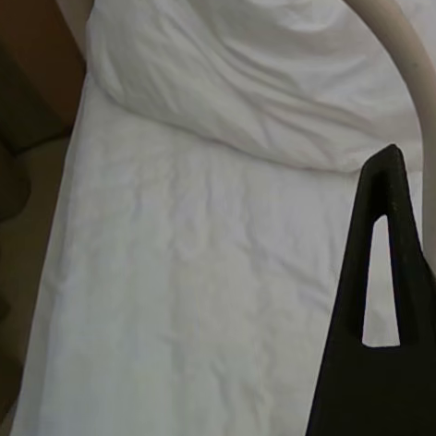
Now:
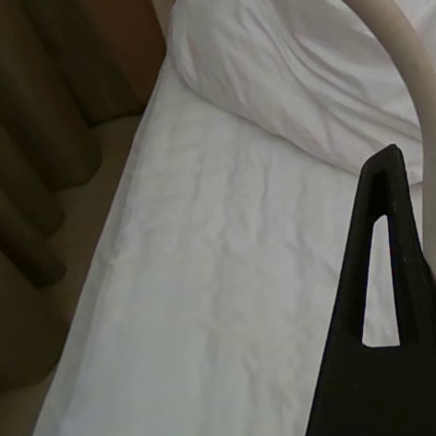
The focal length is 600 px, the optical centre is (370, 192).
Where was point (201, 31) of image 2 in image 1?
[121, 44]
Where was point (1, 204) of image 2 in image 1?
out of view
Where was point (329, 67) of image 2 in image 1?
[257, 66]
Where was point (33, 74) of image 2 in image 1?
out of view
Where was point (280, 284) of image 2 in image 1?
[237, 286]
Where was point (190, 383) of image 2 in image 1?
[160, 396]
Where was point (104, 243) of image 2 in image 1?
[49, 270]
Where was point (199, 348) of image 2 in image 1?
[164, 360]
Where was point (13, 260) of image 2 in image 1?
out of view
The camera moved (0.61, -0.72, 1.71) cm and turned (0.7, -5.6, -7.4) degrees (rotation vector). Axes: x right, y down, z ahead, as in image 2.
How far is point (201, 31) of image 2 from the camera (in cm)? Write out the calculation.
Match in image 1: (121, 44)
Lens distortion: small
Corrected for the turn = (121, 44) rotated by (-0.7, 5.6, 7.4) degrees = (207, 30)
Shift in x = 207 - 201 = 6 px, too small to triangulate
Depth by eye ≈ 116.9 cm
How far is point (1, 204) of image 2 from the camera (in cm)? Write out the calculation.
Match in image 1: out of view, so can't triangulate
Depth by eye ≈ 146.3 cm
